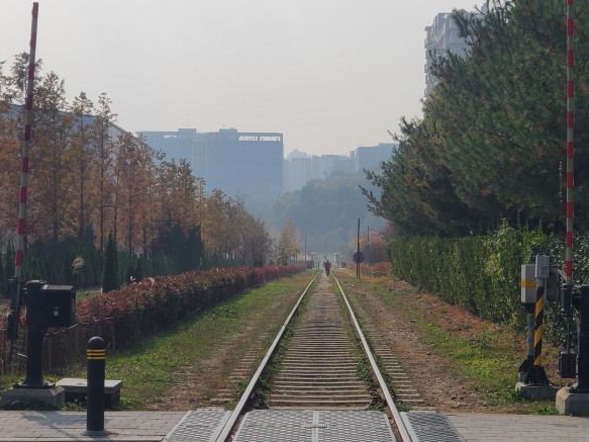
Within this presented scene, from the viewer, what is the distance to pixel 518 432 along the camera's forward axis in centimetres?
975

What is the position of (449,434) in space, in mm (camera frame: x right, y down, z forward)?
(1517, 2093, 9547)

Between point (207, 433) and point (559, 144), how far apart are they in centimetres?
1118

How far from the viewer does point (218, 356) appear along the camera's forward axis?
61.0 ft

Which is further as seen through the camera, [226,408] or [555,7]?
[555,7]

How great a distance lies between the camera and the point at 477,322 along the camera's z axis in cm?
2682

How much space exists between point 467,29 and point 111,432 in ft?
67.6

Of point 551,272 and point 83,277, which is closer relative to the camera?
point 551,272

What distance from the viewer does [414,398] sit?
1289 centimetres

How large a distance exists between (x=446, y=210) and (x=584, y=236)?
1911 centimetres

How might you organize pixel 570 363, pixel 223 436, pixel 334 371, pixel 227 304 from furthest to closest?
pixel 227 304 → pixel 334 371 → pixel 570 363 → pixel 223 436

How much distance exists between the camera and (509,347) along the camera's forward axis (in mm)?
19640

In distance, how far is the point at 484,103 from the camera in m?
22.9

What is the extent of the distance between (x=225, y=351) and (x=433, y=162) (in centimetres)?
1726

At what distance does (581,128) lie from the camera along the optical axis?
58.7 ft

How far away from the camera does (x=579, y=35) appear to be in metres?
17.9

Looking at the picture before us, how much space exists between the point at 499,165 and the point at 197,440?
13.1m

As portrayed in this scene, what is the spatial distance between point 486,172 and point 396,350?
4841 mm

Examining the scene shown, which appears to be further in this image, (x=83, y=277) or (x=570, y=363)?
(x=83, y=277)

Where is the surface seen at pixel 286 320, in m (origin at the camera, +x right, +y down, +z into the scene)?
(-0.23, 2.85, 28.05)

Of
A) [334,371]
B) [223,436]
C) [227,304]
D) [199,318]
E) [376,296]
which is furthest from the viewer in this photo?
[376,296]

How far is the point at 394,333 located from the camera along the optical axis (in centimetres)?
2441

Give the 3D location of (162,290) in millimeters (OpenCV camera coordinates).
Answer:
(-3207, 1691, 23689)
